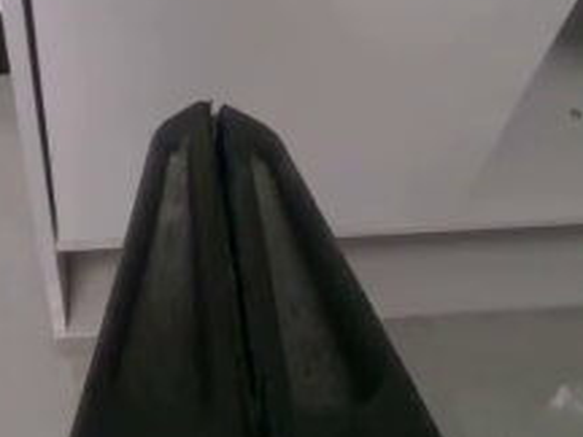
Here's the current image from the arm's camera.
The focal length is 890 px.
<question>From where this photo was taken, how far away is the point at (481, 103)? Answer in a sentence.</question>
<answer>The depth is 40.0 cm.</answer>
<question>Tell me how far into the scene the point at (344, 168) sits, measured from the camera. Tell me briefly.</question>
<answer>About 42.3 cm.</answer>
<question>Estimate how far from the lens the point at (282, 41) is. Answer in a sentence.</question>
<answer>Its depth is about 34.2 cm.</answer>
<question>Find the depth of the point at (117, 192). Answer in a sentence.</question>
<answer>The point at (117, 192) sits about 40.4 cm away.</answer>
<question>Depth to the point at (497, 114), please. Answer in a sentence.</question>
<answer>That's 41.0 cm.</answer>
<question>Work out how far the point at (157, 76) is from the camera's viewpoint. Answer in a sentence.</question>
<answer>I'd say 34.4 cm.</answer>
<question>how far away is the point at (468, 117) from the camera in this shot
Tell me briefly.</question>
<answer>Maybe 40.8 cm.</answer>
